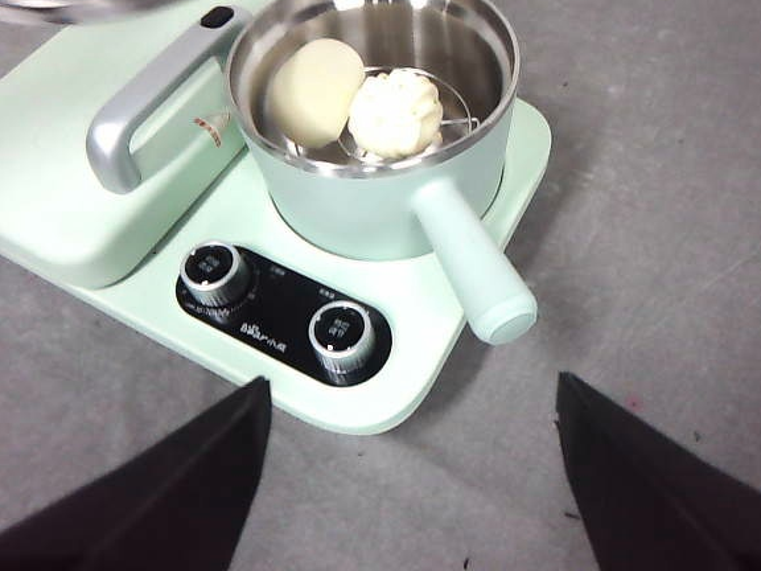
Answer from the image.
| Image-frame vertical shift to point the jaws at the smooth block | up |
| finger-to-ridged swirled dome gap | 23.4 cm |
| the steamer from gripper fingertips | 18.2 cm |
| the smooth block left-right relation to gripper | left |
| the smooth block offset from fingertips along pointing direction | 24.2 cm |
